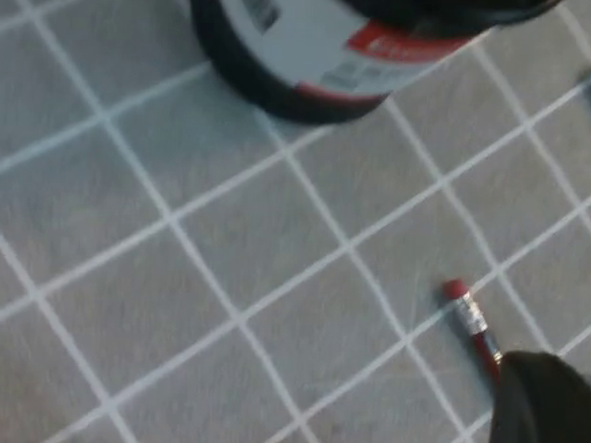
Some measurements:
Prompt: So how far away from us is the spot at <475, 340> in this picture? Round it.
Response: It's 28 cm away.

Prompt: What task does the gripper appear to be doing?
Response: It may be reaching to pick up the pencil, though the photo alone doesn't make the task certain.

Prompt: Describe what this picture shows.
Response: A grey tiled surface with pale grid lines holds a dark container with a white and red label at the top and a red pencil with an eraser at the lower right, partly hidden by a dark gripper tip.

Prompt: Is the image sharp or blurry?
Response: The image is somewhat blurry and soft, with fine details hard to make out.

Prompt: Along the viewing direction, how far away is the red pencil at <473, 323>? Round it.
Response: Roughly 28 cm.

